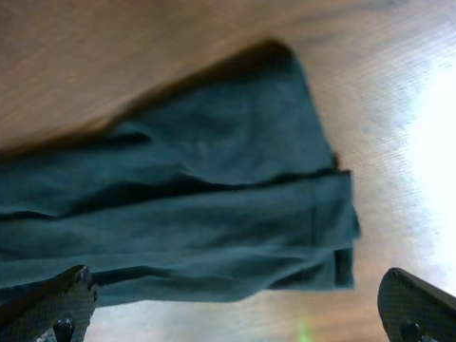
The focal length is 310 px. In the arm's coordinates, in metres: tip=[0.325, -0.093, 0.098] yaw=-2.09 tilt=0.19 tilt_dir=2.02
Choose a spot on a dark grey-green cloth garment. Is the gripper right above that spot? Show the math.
Dark grey-green cloth garment: at (198, 205)
Spot straight below the gripper: (256, 138)
Offset right in the image ≈ -0.038 m
Offset up in the image ≈ -0.053 m
Image right, in the arm's axes = (cos(yaw), sin(yaw)) = (cos(-2.09), sin(-2.09)) = (-0.496, -0.868)
Image up, in the arm's axes = (-sin(yaw), cos(yaw)) = (0.868, -0.496)
Move = offset right * image right + offset up * image up = -0.038 * (-0.496, -0.868) + (-0.053) * (0.868, -0.496) = (-0.027, 0.059) m
New position = tip + move = (0.325, -0.093) + (-0.027, 0.059) = (0.298, -0.034) m
Distance to move = sqrt((-0.027)^2 + 0.059^2) = 0.065 m
Lined up (within 0.02 m)? 0.065 >= 0.02, so no
